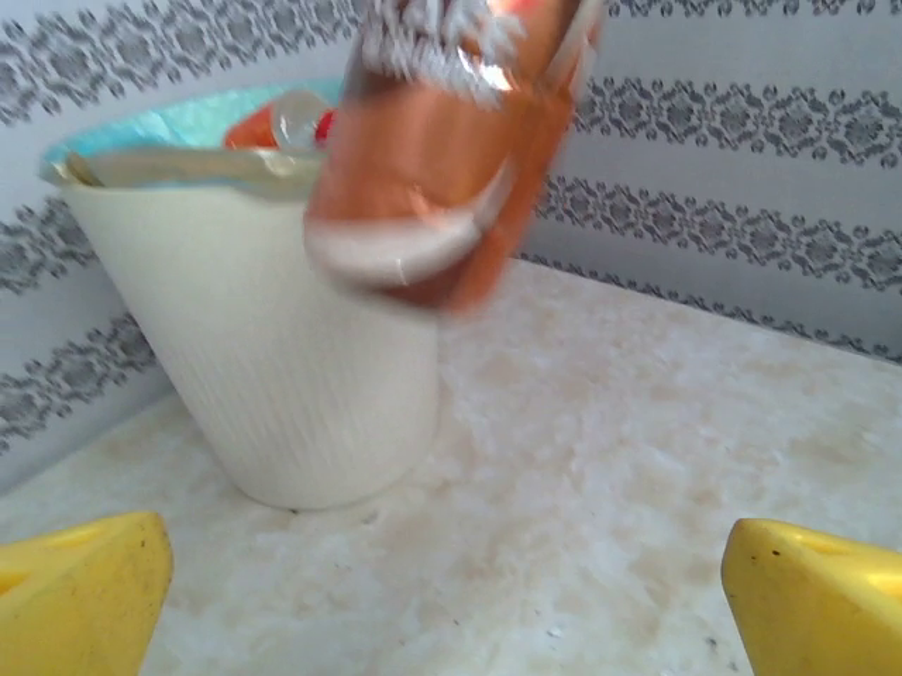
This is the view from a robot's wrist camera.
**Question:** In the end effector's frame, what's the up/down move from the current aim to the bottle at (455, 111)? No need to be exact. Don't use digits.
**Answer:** Up by sixty-four millimetres

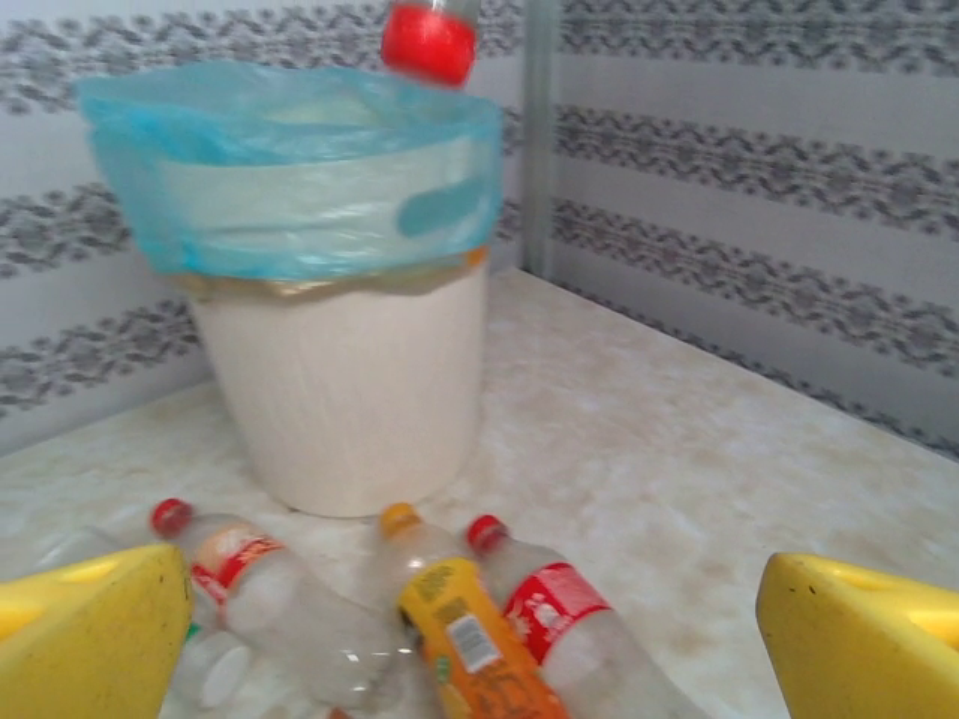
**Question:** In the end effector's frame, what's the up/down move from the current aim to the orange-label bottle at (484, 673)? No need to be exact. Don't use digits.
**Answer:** Down by two hundred twenty-one millimetres

